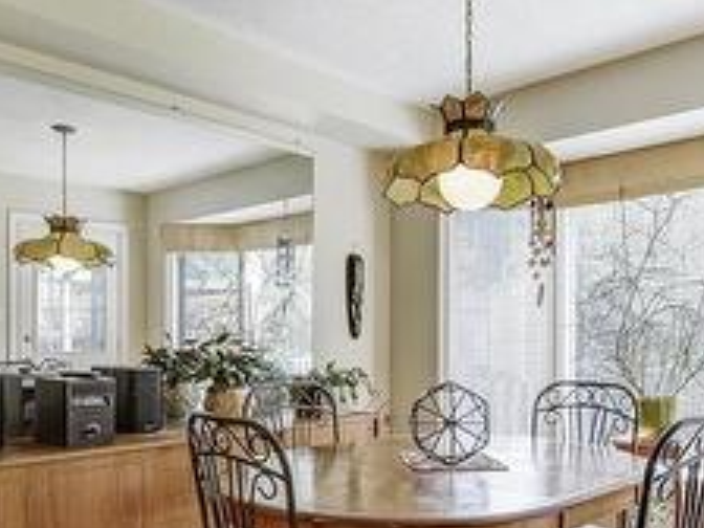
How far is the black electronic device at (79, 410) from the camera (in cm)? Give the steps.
Edges: (33, 412), (115, 411)
True size ≈ 30.1 cm
Size in pixels = sqrt((115 - 33)^2 + (412 - 411)^2) = 82 px
Focal length ≈ 720 px
Depth = focal length * true size / size in pixels = 720 * 30.1 / 82 = 264.3 cm
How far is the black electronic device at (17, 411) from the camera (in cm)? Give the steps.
Edges: (19, 373), (21, 440)
True size ≈ 25.5 cm
Size in pixels = sqrt((21 - 19)^2 + (440 - 373)^2) = 67 px
Depth = focal length * true size / size in pixels = 720 * 25.5 / 67 = 274.0 cm
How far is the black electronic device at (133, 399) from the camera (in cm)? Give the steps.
Edges: (133, 365), (133, 434)
True size ≈ 27.9 cm
Size in pixels = 434 - 365 = 69 px
Depth = focal length * true size / size in pixels = 720 * 27.9 / 69 = 291.1 cm
